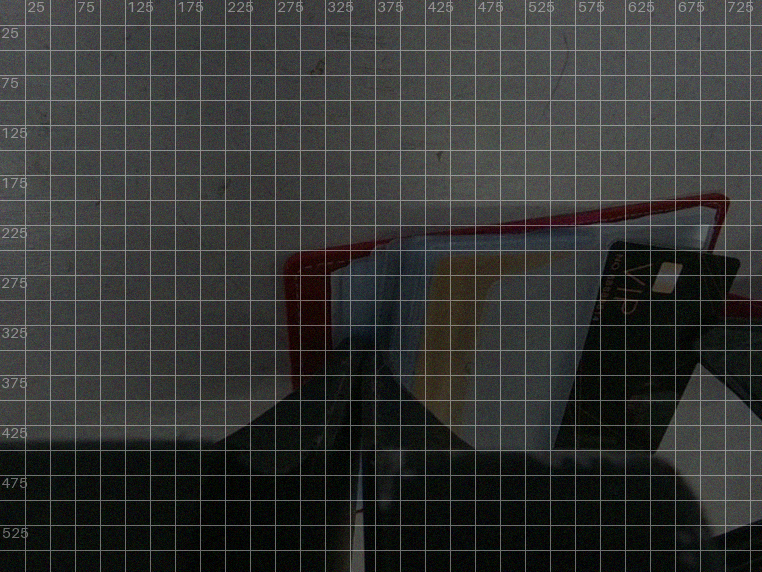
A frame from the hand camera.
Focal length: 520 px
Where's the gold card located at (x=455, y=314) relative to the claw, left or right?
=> Right
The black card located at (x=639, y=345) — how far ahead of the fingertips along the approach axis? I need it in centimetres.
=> Approximately 2.3 centimetres
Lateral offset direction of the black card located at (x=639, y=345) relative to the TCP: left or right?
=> Right
